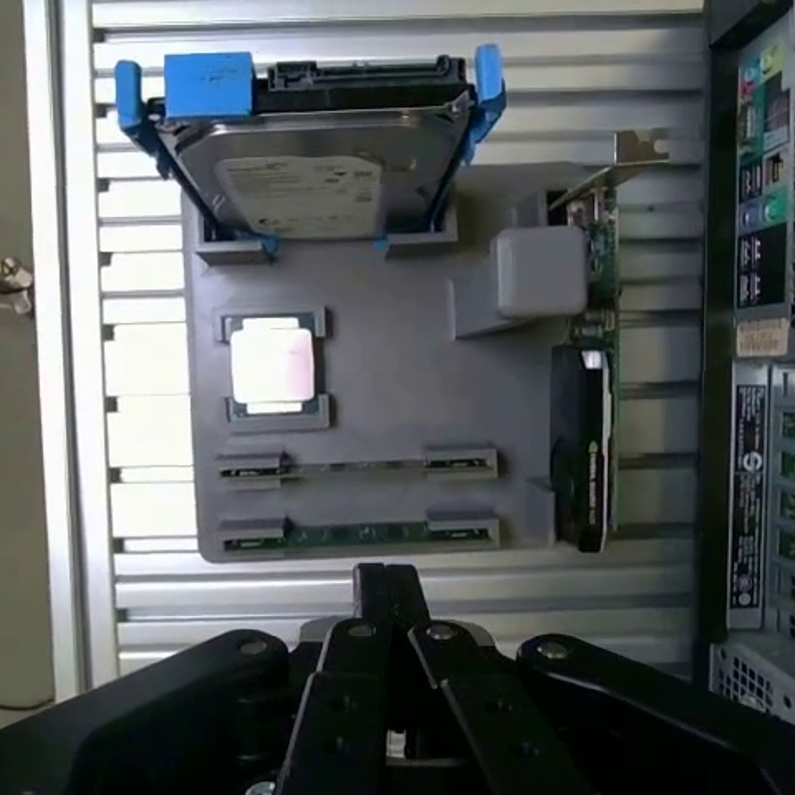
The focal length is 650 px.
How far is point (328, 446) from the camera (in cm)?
35.2
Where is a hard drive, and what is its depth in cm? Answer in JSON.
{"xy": [308, 149], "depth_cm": 21.9}
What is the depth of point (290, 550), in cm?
33.1
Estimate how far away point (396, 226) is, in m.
0.319
